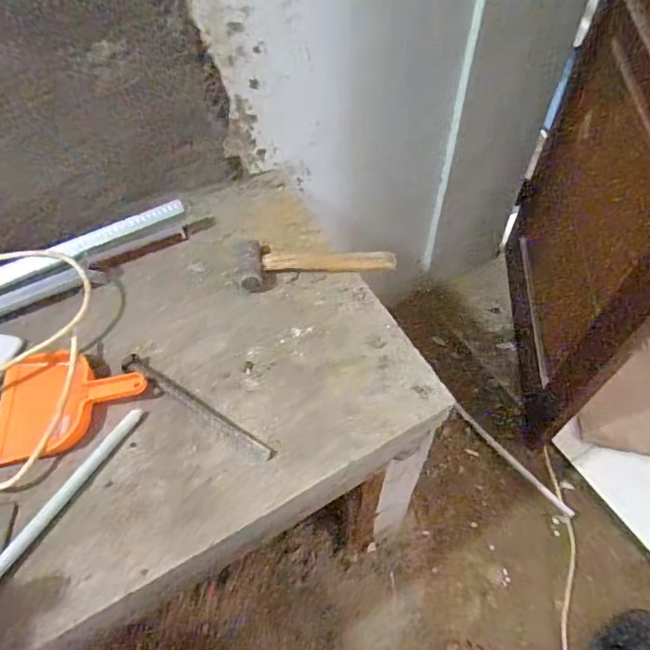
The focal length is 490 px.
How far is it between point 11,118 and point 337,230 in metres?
0.703

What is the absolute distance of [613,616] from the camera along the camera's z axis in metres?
1.117

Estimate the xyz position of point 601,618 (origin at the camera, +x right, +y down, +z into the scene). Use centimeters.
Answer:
(62.7, 66.5, 111.8)

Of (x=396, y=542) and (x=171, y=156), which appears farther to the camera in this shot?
(x=396, y=542)

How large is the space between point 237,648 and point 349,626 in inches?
10.22

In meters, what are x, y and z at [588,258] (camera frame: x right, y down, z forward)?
(0.571, -0.144, 1.070)

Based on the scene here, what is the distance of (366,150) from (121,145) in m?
0.520

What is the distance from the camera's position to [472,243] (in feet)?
5.032

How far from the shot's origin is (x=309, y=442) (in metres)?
0.655

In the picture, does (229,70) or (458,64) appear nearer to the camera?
(229,70)

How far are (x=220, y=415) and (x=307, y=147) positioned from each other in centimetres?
57.7

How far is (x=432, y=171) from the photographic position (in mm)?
1199

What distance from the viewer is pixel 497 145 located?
1.392 m

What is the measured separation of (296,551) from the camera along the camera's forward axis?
1.208 meters

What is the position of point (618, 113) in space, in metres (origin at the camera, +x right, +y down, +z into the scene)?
(0.571, -0.412, 0.960)

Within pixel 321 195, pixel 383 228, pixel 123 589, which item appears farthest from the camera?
pixel 383 228

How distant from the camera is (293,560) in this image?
1202 mm

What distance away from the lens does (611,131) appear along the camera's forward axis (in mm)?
988

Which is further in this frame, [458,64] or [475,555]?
[475,555]

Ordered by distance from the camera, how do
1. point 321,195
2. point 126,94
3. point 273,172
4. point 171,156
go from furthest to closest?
1. point 321,195
2. point 273,172
3. point 171,156
4. point 126,94

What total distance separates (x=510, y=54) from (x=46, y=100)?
3.568 ft

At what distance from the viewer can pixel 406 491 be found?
3.964 feet

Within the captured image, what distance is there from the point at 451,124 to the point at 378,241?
32.8 cm
